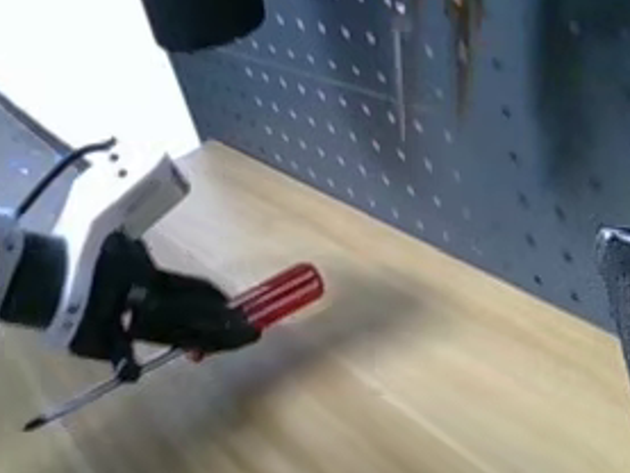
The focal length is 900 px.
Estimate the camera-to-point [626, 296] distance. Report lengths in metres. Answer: 0.103
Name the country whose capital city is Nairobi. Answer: Kenya
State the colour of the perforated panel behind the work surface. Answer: The perforated panel is bluish grey.
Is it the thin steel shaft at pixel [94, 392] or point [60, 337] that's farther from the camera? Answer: thin steel shaft at pixel [94, 392]
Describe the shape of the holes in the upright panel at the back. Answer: Small and round
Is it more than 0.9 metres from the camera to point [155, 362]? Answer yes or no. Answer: no
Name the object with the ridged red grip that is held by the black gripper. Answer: A screwdriver
